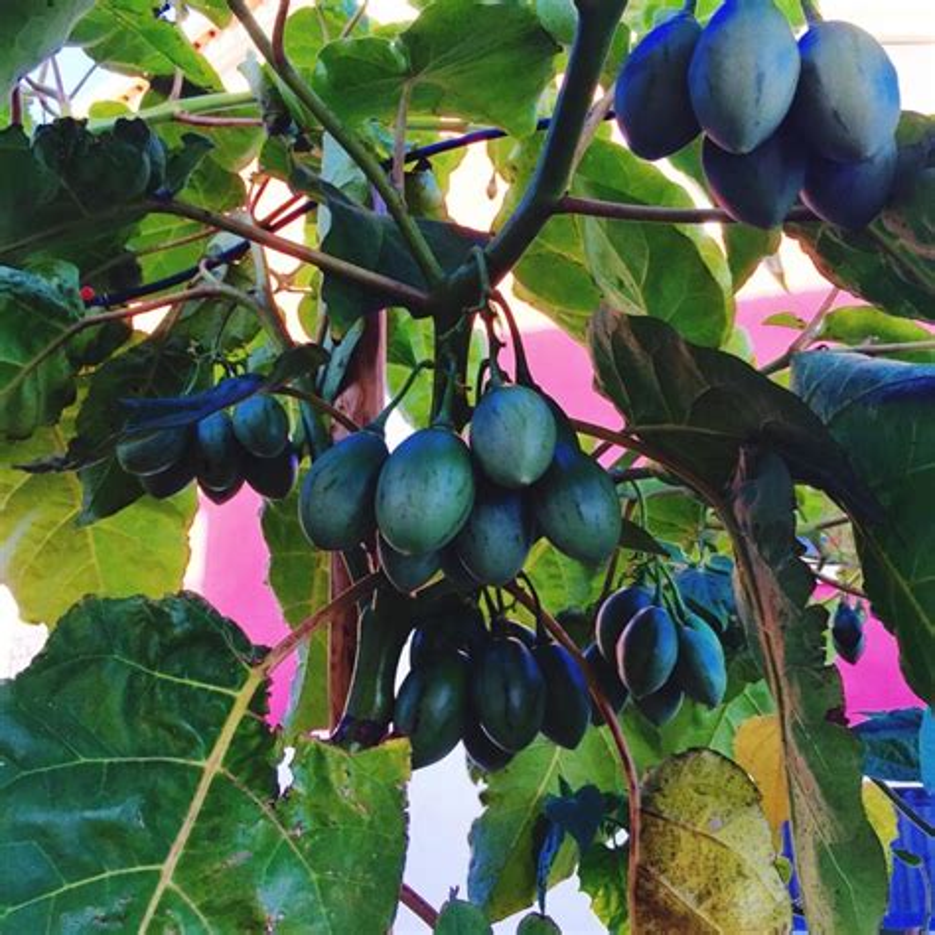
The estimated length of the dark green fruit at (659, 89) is 6.1 cm.
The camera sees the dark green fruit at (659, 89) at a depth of 77.0 cm.
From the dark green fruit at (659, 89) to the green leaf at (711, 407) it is 17.7 cm.
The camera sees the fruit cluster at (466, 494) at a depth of 80.0 cm.
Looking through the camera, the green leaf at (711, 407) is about 88.6 cm away.
